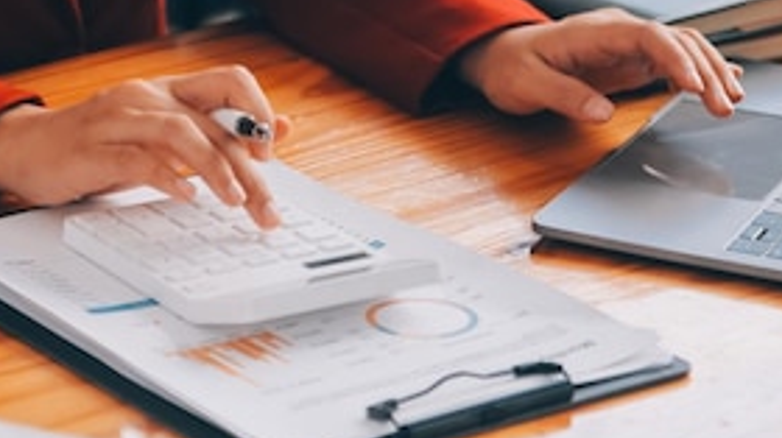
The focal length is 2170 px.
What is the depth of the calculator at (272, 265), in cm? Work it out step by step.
Opposite edges: (70, 211), (417, 287)
Real size ≈ 18.5 cm
Size in the image = √((417 − 70)² + (287 − 211)²) = 355 px
Distance from the camera = focal length × real size / size in the image = 2170 × 18.5 / 355 = 113.1 cm
